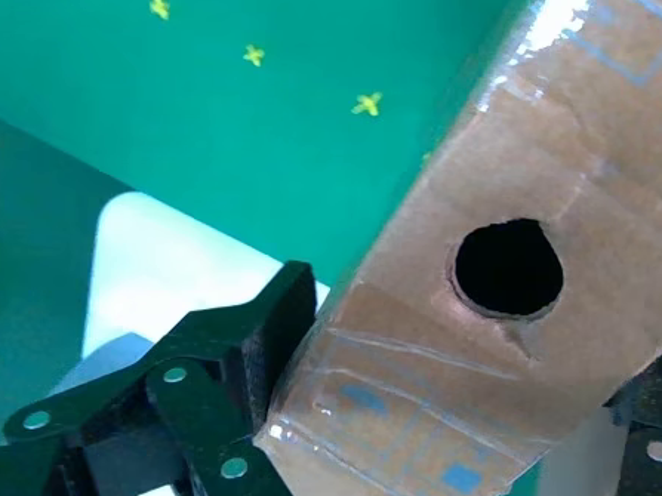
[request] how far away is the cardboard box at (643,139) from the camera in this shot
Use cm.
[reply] 8.1 cm
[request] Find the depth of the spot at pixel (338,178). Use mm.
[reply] 359 mm
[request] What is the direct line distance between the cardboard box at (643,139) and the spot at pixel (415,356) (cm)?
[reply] 5.2 cm
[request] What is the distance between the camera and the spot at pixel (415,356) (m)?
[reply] 0.111 m
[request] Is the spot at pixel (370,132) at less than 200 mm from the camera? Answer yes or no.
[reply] no
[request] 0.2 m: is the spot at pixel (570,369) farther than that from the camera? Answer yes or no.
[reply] no
